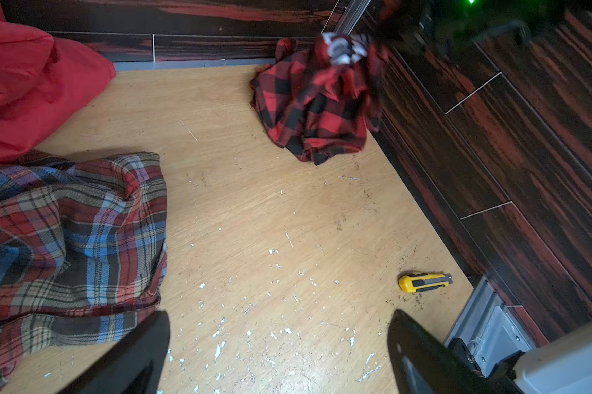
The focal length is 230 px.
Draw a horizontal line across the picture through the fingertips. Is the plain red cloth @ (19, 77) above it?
yes
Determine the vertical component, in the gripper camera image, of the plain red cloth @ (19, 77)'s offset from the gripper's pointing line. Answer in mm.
up: 80
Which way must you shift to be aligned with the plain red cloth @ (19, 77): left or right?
left
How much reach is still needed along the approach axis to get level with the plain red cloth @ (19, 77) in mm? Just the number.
225
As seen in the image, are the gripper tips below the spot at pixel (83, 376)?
no
